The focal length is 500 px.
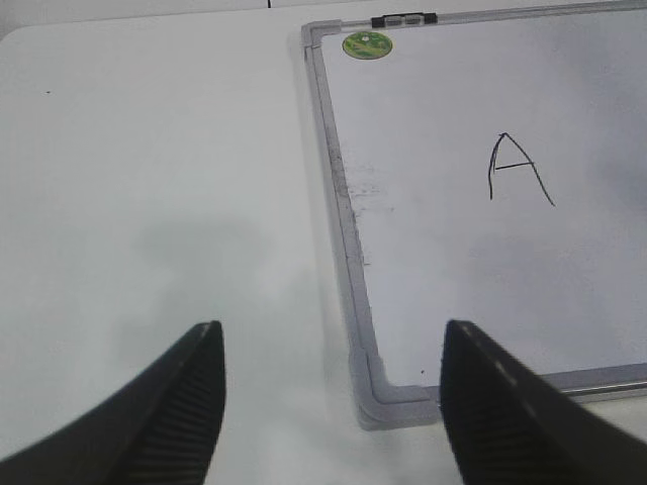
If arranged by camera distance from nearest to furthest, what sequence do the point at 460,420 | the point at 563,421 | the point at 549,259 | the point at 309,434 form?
the point at 563,421 → the point at 460,420 → the point at 309,434 → the point at 549,259

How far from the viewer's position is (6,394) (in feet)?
1.045

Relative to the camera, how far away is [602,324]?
13.20 inches

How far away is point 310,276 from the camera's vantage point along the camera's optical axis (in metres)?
0.369

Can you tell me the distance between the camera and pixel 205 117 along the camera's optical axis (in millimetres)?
483

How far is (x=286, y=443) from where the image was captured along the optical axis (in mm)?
298

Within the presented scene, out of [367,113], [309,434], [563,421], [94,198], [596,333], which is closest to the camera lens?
[563,421]

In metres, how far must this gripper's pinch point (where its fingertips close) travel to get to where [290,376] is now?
0.214

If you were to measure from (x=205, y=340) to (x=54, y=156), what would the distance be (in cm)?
42.1

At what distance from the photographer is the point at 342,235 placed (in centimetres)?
38.7

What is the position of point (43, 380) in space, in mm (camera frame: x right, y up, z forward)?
(-181, -100, 324)

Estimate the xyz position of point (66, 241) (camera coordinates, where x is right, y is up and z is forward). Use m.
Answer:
(-0.202, -0.013, 0.393)

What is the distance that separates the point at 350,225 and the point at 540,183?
164 mm

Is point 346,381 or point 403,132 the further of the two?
point 403,132

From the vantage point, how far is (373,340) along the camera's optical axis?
0.331 metres

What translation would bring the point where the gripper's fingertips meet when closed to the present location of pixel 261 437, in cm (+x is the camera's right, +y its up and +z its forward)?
(-4.0, -9.5, 17.9)

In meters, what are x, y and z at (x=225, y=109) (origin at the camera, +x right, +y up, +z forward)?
(-0.096, 0.115, 0.490)

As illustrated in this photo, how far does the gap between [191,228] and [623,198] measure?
348mm

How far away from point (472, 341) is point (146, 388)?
64mm

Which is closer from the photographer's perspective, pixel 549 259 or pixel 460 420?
pixel 460 420

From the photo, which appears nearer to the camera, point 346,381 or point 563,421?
point 563,421

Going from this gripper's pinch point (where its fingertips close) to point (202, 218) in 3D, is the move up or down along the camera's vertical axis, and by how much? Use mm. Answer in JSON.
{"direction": "up", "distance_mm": 38}

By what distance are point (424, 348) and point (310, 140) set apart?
0.727 feet

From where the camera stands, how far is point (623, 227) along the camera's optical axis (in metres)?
0.386

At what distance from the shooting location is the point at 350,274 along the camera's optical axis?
36.5 cm

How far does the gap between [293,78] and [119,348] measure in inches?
12.50

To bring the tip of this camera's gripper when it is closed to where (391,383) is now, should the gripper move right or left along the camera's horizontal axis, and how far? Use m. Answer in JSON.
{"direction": "right", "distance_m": 0.040}
